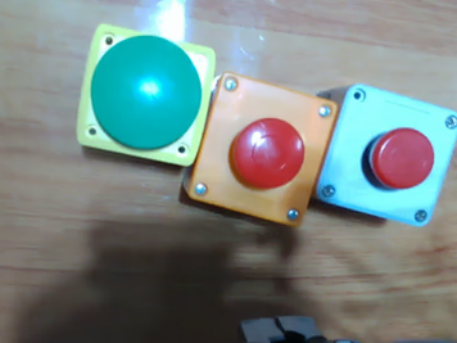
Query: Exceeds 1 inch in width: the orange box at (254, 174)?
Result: Yes
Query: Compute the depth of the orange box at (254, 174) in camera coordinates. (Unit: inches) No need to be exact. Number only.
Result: 13
